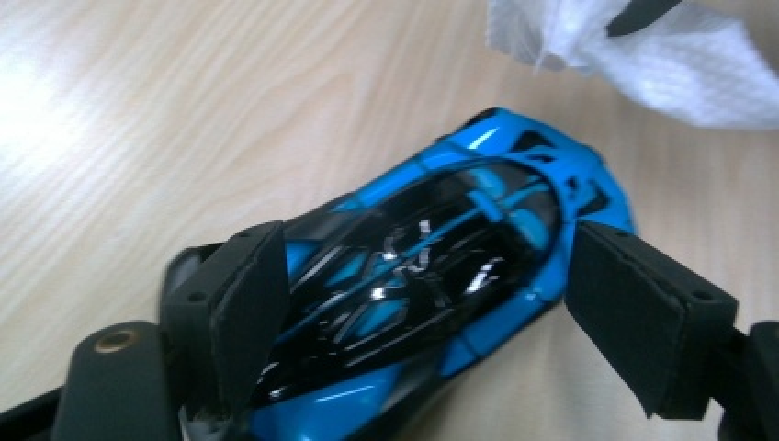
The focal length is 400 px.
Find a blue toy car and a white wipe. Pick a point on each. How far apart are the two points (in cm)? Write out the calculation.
Blue toy car: at (429, 258), depth ≈ 10.8 cm
White wipe: at (686, 67), depth ≈ 12.4 cm
Offset across the image ≈ 10.1 cm
Depth offset = 12.4 - 10.8 = 1.6 cm
Total distance = √(offset across the image² + depth offset²) = √(10.1² + 1.6²) = 10.2 cm
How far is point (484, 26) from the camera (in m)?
0.204
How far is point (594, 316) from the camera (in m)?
0.083
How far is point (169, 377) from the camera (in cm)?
5.7
